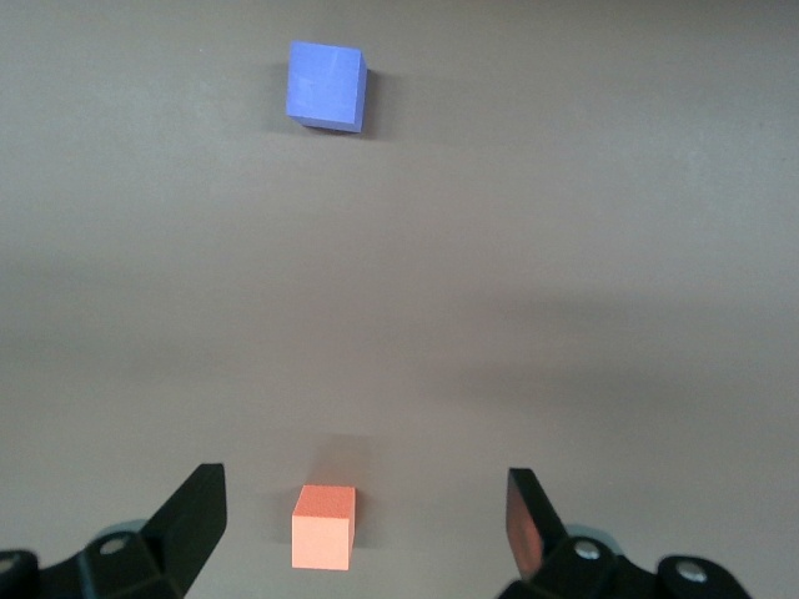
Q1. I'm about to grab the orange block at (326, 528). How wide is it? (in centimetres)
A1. around 6.7 cm

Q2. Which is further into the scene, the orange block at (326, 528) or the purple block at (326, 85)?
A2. the orange block

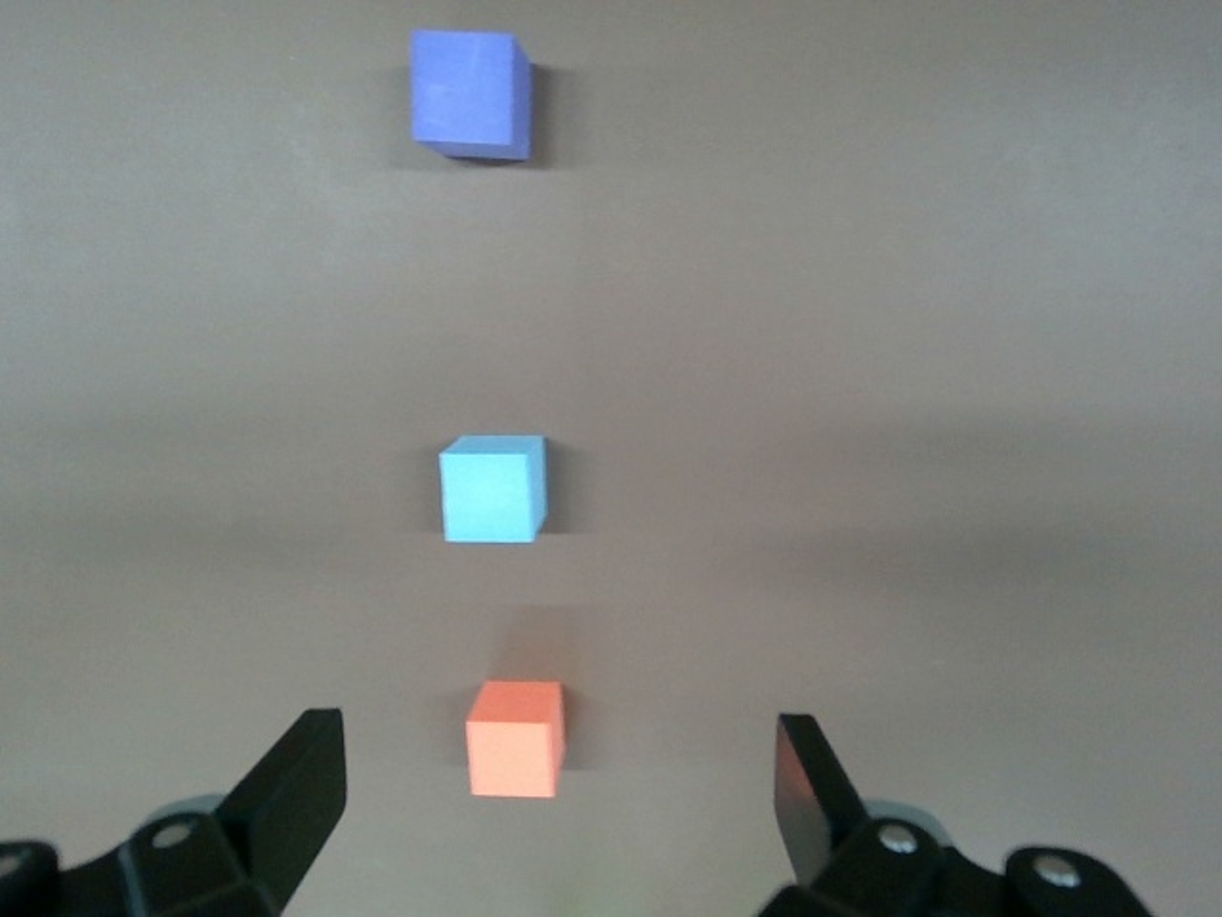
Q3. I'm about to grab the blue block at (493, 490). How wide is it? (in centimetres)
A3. around 7.4 cm

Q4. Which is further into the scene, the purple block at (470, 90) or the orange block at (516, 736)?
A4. the orange block

